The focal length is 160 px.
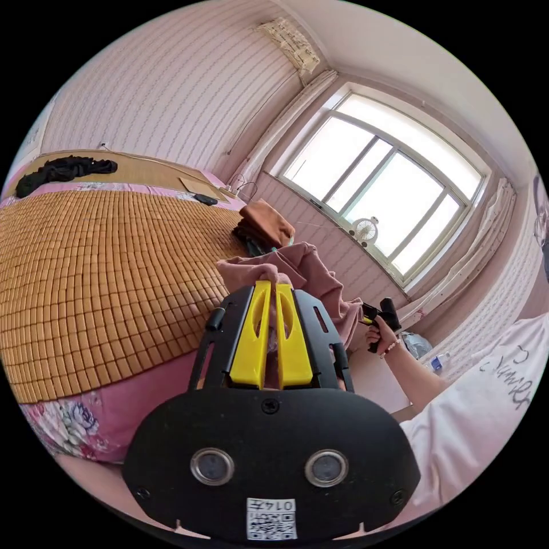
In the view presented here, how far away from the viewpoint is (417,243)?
1208 mm

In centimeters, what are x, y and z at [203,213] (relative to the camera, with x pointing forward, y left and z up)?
(75.1, 37.9, 35.1)

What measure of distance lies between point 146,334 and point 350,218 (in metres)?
1.789

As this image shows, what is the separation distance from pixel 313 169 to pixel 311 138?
17.60 inches

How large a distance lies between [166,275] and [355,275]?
1466mm

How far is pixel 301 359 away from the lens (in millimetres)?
68

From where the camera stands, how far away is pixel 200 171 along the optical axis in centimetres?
135.2

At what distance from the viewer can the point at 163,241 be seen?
44.9 centimetres

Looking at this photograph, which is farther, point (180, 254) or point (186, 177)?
point (186, 177)

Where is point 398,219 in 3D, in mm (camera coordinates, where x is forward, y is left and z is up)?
(1259, -1220, 600)

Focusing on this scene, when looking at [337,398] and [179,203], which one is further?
[179,203]

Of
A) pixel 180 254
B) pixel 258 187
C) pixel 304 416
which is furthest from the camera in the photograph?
pixel 258 187

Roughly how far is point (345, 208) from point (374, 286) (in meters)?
0.838

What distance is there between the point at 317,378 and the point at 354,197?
181.1 centimetres

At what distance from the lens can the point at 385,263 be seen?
1.370 m

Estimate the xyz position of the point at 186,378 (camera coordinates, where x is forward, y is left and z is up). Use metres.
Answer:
(0.238, 0.164, -0.181)

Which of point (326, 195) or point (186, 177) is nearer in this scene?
point (186, 177)

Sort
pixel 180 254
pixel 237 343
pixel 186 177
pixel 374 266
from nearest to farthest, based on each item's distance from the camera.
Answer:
pixel 237 343
pixel 180 254
pixel 186 177
pixel 374 266

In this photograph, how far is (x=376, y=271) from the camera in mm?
1298

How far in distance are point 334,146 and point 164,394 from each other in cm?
230.2

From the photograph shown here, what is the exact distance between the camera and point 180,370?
24.2 centimetres

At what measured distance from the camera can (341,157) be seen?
4.623 feet

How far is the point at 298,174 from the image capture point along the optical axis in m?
1.691
